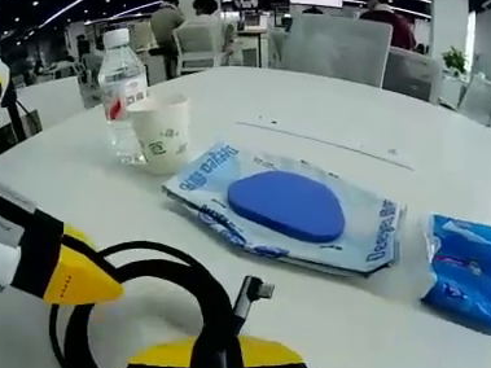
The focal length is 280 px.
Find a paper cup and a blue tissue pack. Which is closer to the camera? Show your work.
Paper cup: at (159, 119), depth: about 28.7 cm
Blue tissue pack: at (356, 240), depth: about 20.7 cm
Compare the depths: 20.7 < 28.7
Closer to the camera: blue tissue pack
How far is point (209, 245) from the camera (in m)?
0.233
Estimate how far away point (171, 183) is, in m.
0.277
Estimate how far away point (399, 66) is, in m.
0.862
